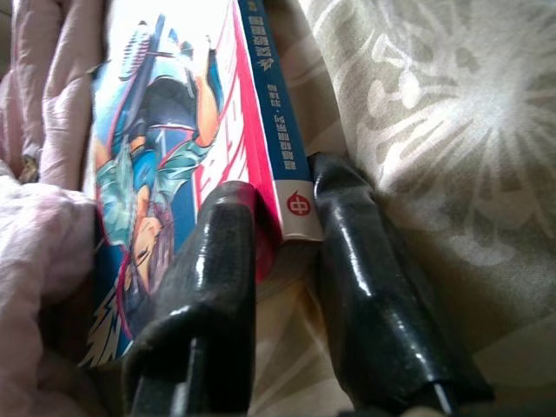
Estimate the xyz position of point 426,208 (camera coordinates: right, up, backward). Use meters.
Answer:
(0.034, -0.001, -0.077)

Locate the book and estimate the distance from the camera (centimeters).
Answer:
[175,156], 15.1 centimeters

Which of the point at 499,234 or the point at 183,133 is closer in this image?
the point at 499,234

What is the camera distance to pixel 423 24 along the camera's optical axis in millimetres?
80

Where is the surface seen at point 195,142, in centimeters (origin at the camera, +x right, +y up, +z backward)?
(-3.2, 2.4, -14.0)

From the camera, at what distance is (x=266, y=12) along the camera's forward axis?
123 millimetres

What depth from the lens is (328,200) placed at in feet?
0.27

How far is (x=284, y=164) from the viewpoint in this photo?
0.309ft

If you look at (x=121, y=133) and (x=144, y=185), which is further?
(x=121, y=133)

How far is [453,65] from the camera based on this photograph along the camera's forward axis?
76mm

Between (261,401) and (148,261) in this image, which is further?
(148,261)

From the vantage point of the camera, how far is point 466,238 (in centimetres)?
7.1

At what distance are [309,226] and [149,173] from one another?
10.8 centimetres

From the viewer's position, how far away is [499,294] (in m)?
0.07

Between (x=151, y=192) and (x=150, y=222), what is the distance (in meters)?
0.01

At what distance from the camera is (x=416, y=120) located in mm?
81
